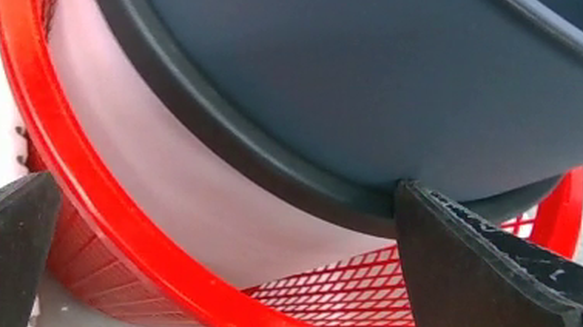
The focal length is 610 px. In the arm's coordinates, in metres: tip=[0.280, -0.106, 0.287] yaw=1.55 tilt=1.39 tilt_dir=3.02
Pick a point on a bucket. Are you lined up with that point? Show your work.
Bucket: pixel (404, 6)
Going straight down, the gripper lands at: (222, 189)
Gap right in the picture: about 0.002 m
Gap up in the picture: about 0.012 m
Picture right, in the arm's axes = (cos(yaw), sin(yaw)) = (cos(1.55), sin(1.55)) = (0.021, 1.000)
Picture up, in the arm's axes = (-sin(yaw), cos(yaw)) = (-1.000, 0.021)
Move = gap right * picture right + gap up * picture up = 0.002 * (0.021, 1.000) + 0.012 * (-1.000, 0.021) = (-0.012, 0.002) m
New position = tip + move = (0.280, -0.106) + (-0.012, 0.002) = (0.268, -0.104) m
Distance to move = sqrt((-0.012)^2 + 0.002^2) = 0.012 m
Lined up (within 0.02 m)? 0.012 < 0.02, so yes
